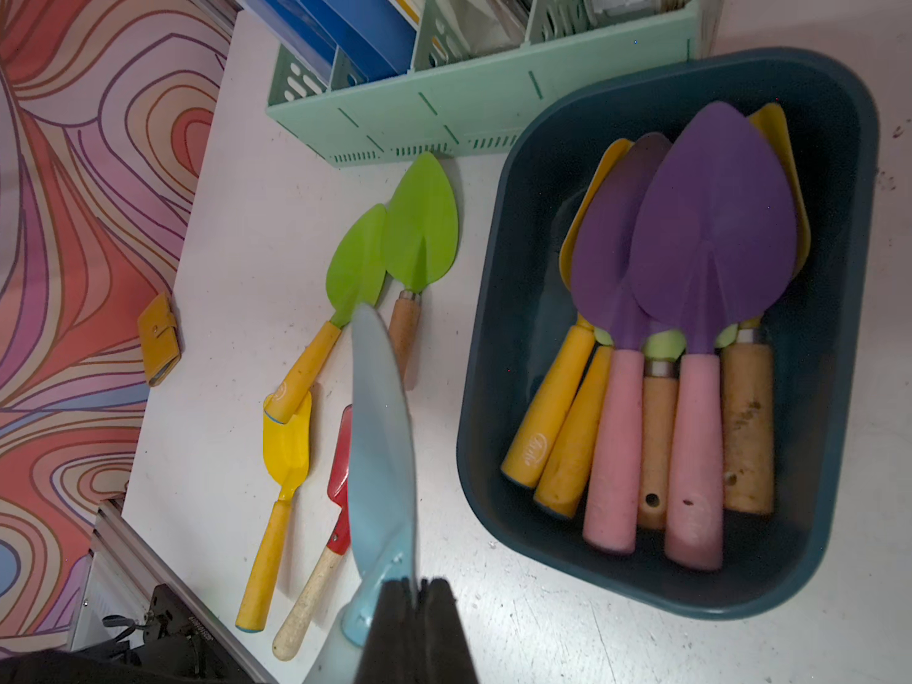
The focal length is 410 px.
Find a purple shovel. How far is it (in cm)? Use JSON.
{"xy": [601, 290], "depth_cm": 24.7}
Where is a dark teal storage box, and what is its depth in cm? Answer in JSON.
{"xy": [773, 549], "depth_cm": 18.5}
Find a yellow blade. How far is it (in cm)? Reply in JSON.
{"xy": [286, 439], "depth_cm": 40.8}
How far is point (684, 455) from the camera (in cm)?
21.4
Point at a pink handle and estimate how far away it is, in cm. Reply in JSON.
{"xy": [696, 457], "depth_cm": 21.1}
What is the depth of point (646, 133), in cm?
24.7
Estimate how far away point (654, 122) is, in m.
0.238
